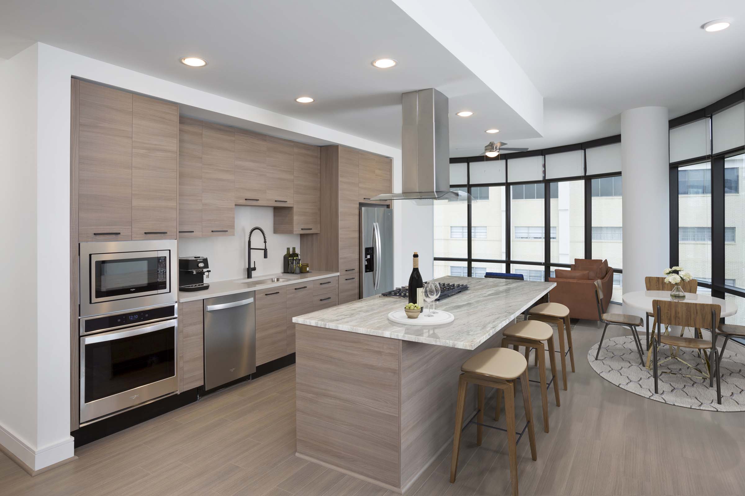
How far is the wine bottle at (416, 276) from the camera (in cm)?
276.6
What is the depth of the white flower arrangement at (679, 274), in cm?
412.9
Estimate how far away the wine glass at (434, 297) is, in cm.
272.5
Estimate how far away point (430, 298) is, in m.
2.645
